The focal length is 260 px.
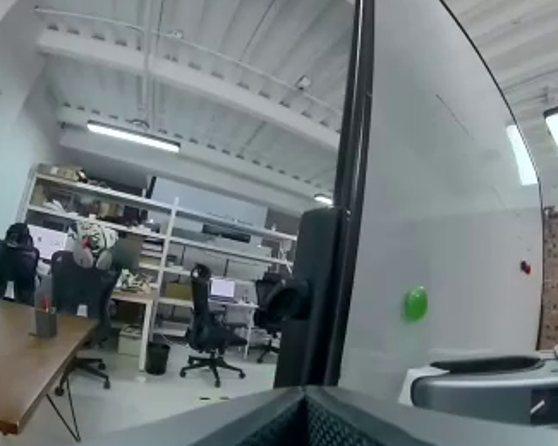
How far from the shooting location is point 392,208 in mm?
215

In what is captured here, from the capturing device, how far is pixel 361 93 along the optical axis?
0.714ft

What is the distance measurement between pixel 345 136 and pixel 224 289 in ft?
11.670

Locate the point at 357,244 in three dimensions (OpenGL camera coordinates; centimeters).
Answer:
(5.9, -1.5, -18.6)

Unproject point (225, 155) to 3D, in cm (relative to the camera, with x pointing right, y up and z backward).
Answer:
(-90.3, 115.4, -437.4)

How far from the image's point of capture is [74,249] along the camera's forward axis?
163.4 centimetres

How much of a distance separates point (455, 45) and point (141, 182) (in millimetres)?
5362

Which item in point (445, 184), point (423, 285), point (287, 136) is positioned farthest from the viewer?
point (287, 136)

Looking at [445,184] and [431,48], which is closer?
[445,184]

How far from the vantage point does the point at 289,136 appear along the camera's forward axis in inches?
142.14

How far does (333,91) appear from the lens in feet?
8.420

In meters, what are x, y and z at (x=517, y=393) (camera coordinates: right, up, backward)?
(0.140, -0.098, -0.095)

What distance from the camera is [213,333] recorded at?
2518 mm

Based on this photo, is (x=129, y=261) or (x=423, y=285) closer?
(x=423, y=285)

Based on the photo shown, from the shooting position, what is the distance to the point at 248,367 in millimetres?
2966

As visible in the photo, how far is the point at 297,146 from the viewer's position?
12.497 feet

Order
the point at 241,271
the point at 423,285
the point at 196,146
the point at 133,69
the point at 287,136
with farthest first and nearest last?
the point at 241,271, the point at 196,146, the point at 287,136, the point at 133,69, the point at 423,285

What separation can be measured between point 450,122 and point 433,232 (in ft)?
0.612

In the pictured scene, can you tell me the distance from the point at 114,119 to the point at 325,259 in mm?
4582

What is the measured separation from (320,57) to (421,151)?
7.928ft

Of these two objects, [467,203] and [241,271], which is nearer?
[467,203]

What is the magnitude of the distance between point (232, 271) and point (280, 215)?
1.409 metres

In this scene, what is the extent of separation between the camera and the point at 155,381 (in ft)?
7.005
